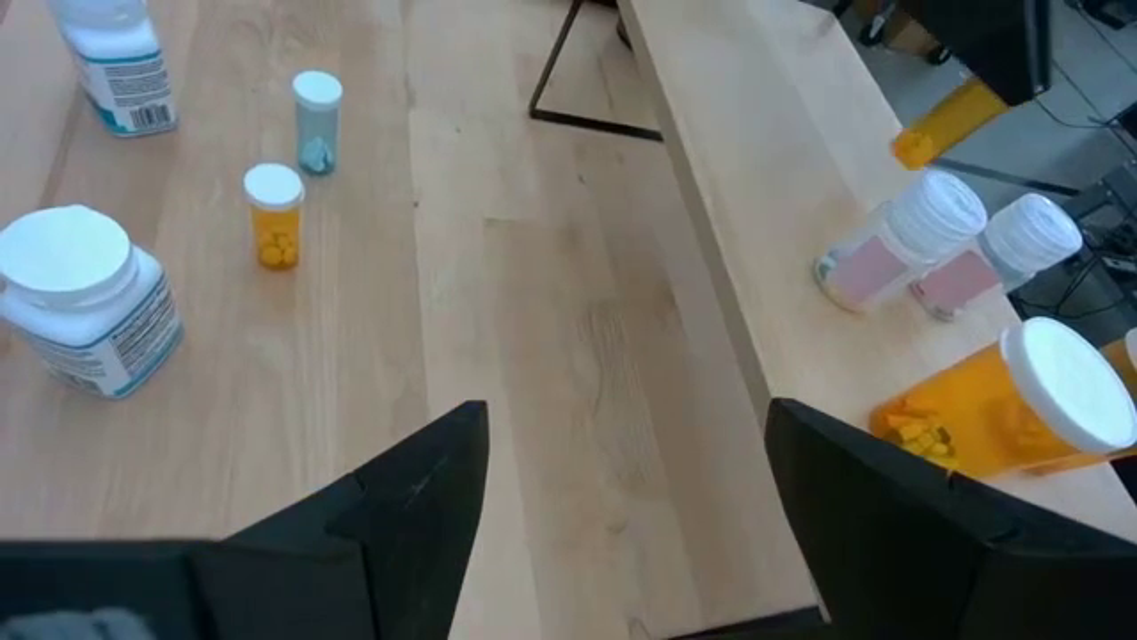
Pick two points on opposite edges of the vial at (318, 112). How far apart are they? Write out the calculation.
True size ≈ 6.4 cm
Endpoints: (318, 72), (318, 175)
Size in the image = 175 - 72 = 103 px
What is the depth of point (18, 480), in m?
0.240
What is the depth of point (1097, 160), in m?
3.355
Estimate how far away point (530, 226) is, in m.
0.417
